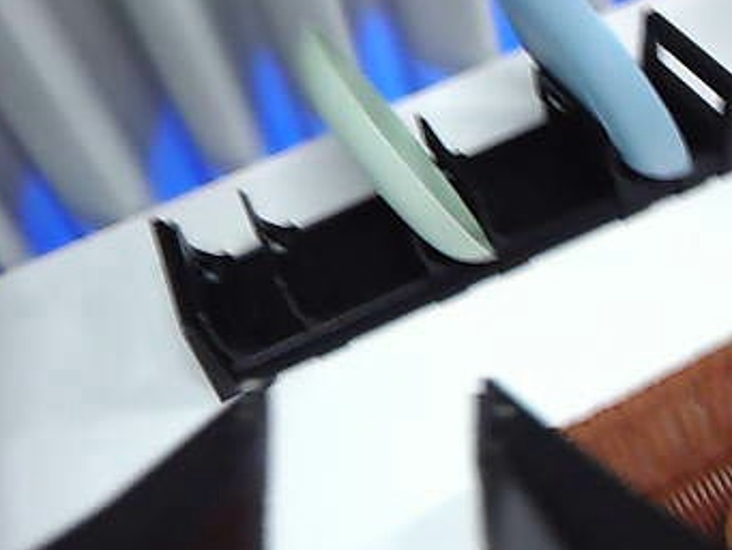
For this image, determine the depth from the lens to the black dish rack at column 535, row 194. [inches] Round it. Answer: 28 inches.
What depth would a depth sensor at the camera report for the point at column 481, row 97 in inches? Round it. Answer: 32 inches.
